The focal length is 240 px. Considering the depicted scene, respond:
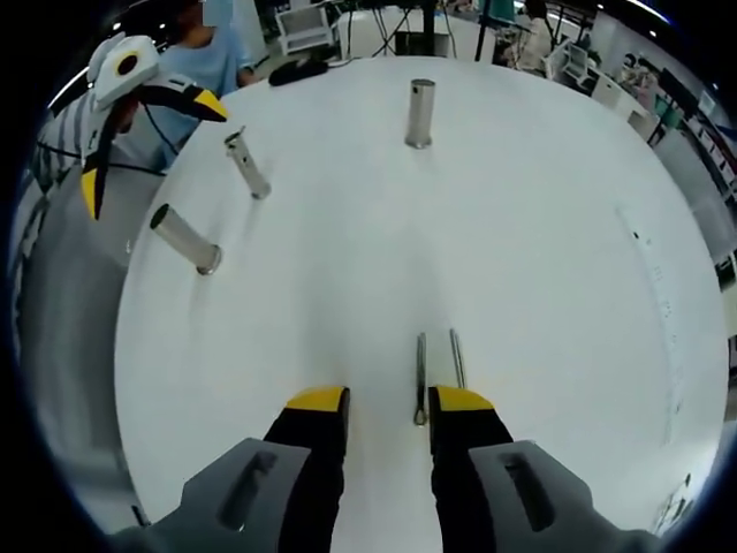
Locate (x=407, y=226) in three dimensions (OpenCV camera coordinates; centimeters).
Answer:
(1.8, -3.7, 16.3)

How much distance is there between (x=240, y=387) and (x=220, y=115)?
0.241 m

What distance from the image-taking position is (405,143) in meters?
0.202

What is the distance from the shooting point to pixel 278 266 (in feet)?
0.509

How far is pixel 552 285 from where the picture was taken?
14.2 cm

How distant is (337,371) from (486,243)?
12.6 centimetres

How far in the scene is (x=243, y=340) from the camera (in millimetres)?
135

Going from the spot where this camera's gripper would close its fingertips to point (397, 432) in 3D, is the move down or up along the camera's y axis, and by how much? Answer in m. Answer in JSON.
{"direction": "down", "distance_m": 0.020}

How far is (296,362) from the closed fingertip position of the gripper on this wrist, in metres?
0.055

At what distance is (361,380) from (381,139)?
205 mm

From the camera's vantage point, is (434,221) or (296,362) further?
(434,221)

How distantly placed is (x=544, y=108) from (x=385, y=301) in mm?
417

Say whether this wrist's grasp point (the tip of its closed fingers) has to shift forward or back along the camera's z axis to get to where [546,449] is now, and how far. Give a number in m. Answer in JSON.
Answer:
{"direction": "back", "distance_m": 0.026}

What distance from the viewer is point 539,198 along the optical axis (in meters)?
0.173

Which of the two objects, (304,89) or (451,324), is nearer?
(451,324)

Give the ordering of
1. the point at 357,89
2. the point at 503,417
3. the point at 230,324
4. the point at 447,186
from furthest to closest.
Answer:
1. the point at 357,89
2. the point at 447,186
3. the point at 230,324
4. the point at 503,417

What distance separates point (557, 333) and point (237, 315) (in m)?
0.215

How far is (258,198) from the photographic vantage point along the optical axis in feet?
0.597

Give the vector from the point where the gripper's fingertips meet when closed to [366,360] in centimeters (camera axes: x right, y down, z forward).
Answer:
(-1.2, -1.8, 0.5)

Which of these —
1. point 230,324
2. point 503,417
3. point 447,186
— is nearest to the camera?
point 503,417

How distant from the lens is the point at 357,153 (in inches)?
7.78

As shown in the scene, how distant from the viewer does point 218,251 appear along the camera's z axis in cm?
15.9

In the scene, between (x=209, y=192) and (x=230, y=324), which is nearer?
(x=230, y=324)

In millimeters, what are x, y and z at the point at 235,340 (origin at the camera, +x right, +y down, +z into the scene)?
(-94, 39, 135)

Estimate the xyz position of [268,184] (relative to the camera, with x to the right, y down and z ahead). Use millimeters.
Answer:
(-96, -82, 182)

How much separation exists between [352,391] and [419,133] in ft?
0.673

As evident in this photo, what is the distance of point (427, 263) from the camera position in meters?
0.152
